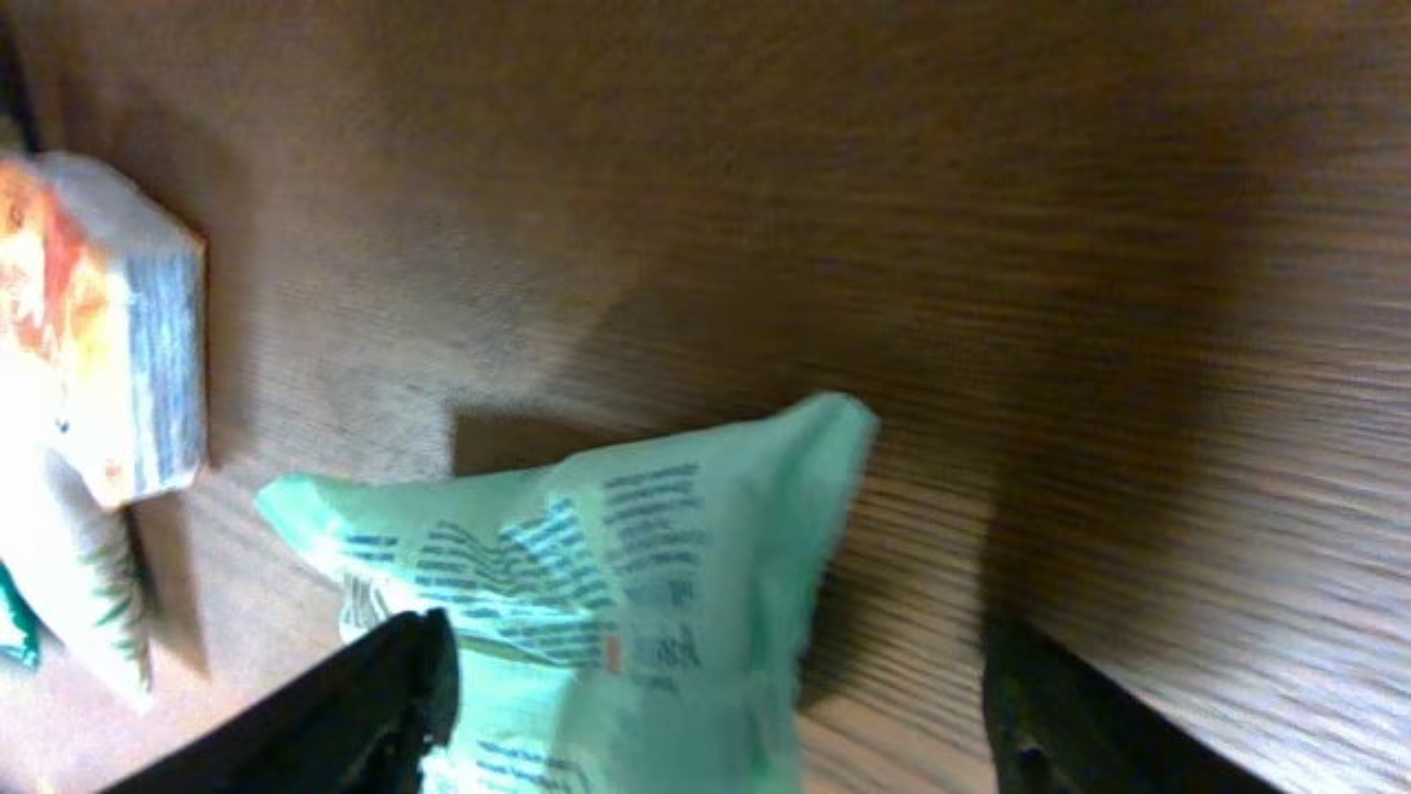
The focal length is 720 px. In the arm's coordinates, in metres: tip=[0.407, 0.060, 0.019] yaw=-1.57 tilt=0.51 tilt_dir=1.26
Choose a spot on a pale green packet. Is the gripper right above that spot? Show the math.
Pale green packet: at (620, 565)
Where the gripper would land: (716, 635)
Gap right in the image ~ -0.016 m
Gap up in the image ~ 0.007 m
Image right, in the arm's axes = (cos(yaw), sin(yaw)) = (cos(-1.57), sin(-1.57)) = (0.001, -1.000)
Image up, in the arm's axes = (-sin(yaw), cos(yaw)) = (1.000, 0.001)
Move = gap right * image right + gap up * image up = -0.016 * (0.001, -1.000) + 0.007 * (1.000, 0.001) = (0.007, 0.016) m
Goal = tip + move = (0.407, 0.060) + (0.007, 0.016) = (0.414, 0.076) m
Length of the move = sqrt(0.007**2 + 0.016**2) = 0.017 m
Lined up (within 0.02 m)? 0.017 < 0.02, so yes
